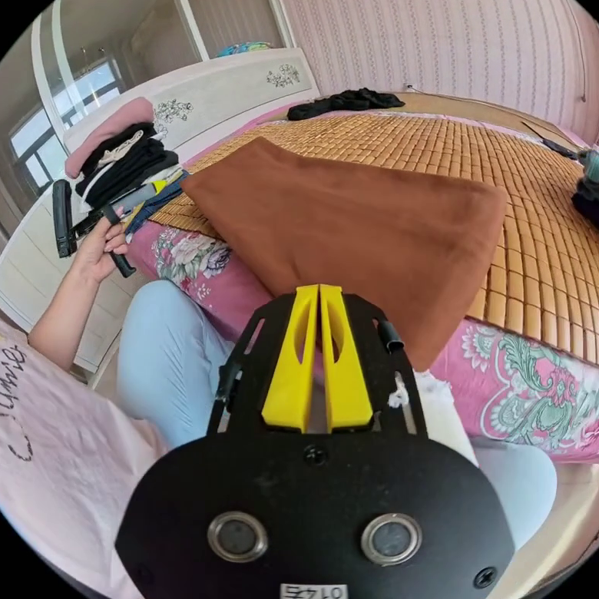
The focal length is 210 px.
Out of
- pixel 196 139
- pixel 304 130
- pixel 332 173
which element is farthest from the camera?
pixel 196 139

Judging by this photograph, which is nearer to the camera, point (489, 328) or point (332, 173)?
point (489, 328)

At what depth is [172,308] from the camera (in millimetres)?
434

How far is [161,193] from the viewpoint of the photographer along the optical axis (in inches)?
25.94

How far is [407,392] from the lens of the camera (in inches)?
2.46

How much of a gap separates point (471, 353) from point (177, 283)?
549 millimetres

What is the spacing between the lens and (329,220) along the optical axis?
0.30 meters

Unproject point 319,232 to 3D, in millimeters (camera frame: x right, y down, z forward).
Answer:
(28, -95, 294)

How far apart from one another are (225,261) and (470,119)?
1.26m

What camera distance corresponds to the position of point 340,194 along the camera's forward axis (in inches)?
12.73

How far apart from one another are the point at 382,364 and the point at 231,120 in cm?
173.5

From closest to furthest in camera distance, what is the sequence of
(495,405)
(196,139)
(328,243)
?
(495,405), (328,243), (196,139)

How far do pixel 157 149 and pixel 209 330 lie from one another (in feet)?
2.16

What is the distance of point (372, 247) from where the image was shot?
255mm

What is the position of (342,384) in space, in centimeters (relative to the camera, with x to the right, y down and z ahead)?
(1.4, 2.8, 6.8)

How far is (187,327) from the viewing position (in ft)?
1.43

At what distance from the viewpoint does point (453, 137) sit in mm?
476

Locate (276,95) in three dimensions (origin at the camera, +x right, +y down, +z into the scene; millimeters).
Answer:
(-236, -1645, 1264)

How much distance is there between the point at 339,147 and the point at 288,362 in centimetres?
71.8

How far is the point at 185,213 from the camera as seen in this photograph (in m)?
0.56

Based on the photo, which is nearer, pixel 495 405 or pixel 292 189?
pixel 495 405

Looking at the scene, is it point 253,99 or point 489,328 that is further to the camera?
point 253,99

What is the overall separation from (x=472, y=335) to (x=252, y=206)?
39.8 centimetres
